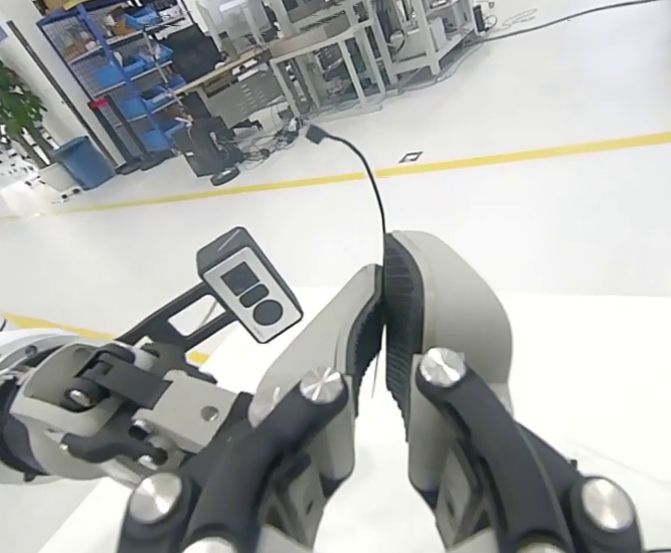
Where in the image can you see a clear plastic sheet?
[666,510]

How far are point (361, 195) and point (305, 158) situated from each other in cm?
107.3

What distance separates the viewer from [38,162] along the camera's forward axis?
5016mm

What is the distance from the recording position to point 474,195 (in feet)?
6.666

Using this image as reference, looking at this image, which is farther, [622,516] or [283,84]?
[283,84]

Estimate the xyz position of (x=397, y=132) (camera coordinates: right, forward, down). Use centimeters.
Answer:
(44.9, 302.8, -100.0)

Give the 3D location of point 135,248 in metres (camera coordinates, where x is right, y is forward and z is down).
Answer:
(-1.345, 3.221, -0.199)

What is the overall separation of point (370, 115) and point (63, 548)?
3.531 m

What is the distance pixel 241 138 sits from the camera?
417.5 centimetres

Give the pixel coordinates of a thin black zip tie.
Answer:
[377,190]

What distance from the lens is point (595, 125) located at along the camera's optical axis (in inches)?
81.52

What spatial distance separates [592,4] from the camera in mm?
3519

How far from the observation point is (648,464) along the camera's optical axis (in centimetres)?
29.7

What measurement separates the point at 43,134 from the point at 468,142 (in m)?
4.633

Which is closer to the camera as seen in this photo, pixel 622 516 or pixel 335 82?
pixel 622 516

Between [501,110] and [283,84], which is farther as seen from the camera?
[283,84]

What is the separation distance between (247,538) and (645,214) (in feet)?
5.961

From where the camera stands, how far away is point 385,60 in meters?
3.659

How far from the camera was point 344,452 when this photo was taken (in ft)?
0.294
